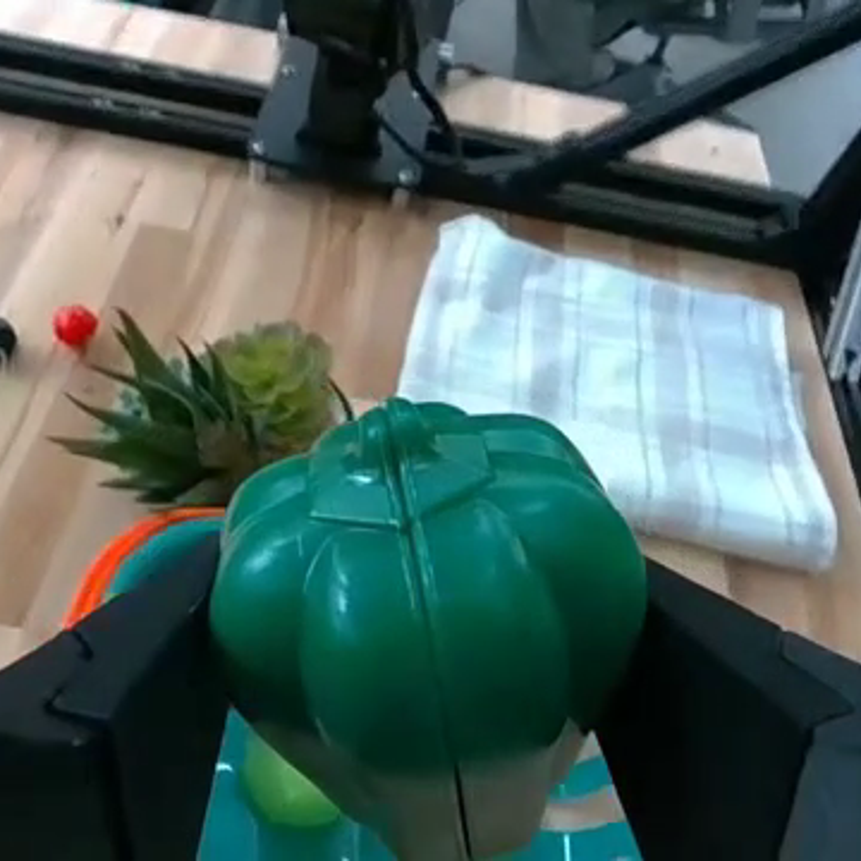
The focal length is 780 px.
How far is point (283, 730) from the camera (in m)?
0.082
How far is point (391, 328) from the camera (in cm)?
50.7
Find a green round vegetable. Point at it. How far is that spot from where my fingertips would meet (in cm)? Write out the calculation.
Where the fingertips would meet: at (416, 572), depth ~ 11.0 cm
Green round vegetable: at (426, 606), depth ~ 7.1 cm
Ahead = object depth - fingertip depth = 7.1 - 11.0 = -3.9 cm
Right of the fingertips ~ -0.3 cm
Down from the fingertips ~ -0.3 cm
Straight-line distance = sqrt(ahead**2 + right**2 + down**2) = sqrt((-3.9)**2 + (-0.3)**2 + (-0.3)**2) = 3.9 cm
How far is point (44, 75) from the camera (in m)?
0.605
